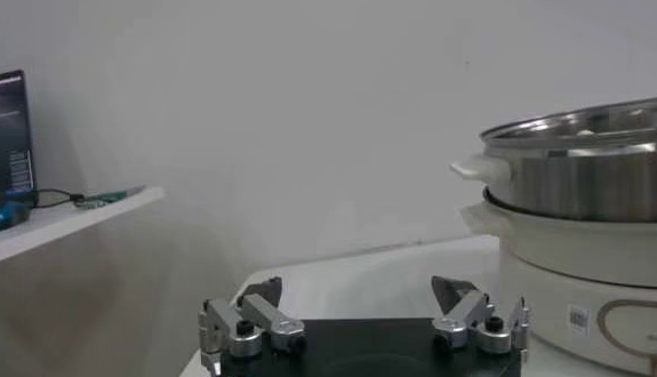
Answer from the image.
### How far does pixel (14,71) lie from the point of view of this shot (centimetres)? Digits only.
70.4

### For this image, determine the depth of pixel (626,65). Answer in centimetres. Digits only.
64.1

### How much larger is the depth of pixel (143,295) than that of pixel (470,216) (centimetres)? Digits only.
38.7

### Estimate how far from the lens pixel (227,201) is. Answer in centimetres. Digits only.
76.4

